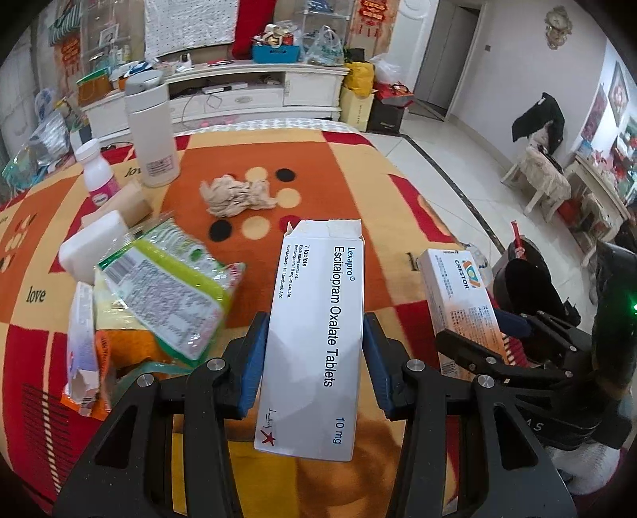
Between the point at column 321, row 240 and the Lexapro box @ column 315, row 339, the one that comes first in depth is the Lexapro box @ column 315, row 339.
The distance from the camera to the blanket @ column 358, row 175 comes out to 36.5 cm.
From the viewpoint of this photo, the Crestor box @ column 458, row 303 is 16.5 cm away.
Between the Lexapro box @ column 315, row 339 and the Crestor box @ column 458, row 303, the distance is 12.5 cm.
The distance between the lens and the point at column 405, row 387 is 7.0 cm.
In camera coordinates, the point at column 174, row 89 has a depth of 123.4 cm.
